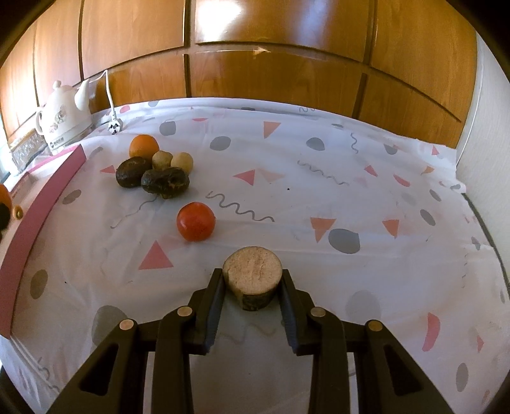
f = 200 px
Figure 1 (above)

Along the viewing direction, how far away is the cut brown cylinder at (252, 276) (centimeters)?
10.1 cm
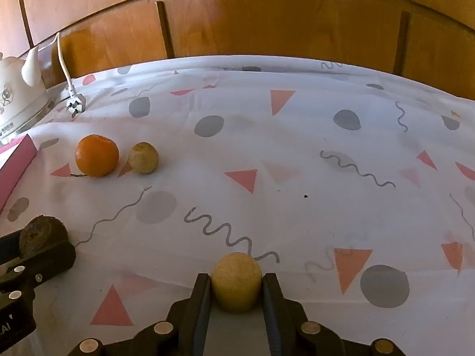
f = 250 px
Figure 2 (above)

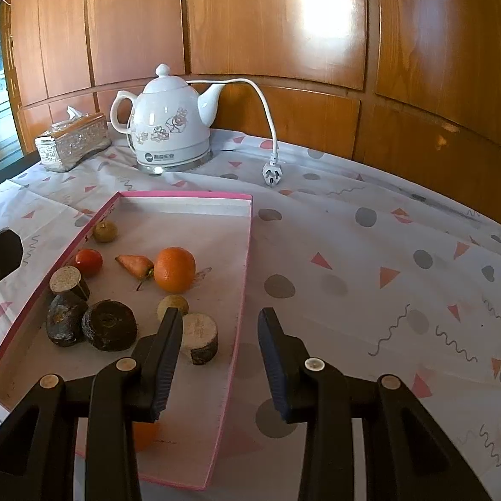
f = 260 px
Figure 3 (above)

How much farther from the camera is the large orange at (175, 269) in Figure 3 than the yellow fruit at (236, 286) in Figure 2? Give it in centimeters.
10.9 cm
